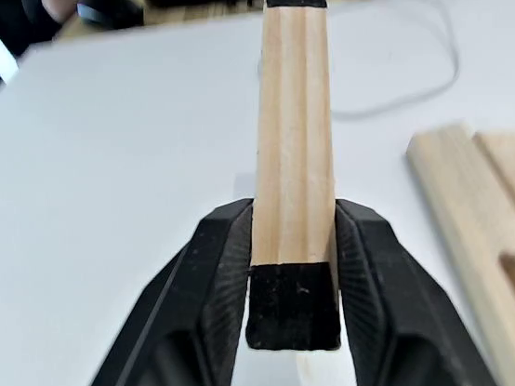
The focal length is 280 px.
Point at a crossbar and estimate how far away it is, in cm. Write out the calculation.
Position in the image: (294, 126)
Endpoints: (257, 159), (332, 159)
Size in the image = 332 - 257 = 75 px
Real size ≈ 2.7 cm
Distance from the camera = focal length × real size / size in the image = 280 × 2.7 / 75 = 10.1 cm
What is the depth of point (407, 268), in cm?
6.2
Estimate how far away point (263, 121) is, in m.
0.109
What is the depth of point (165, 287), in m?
0.060
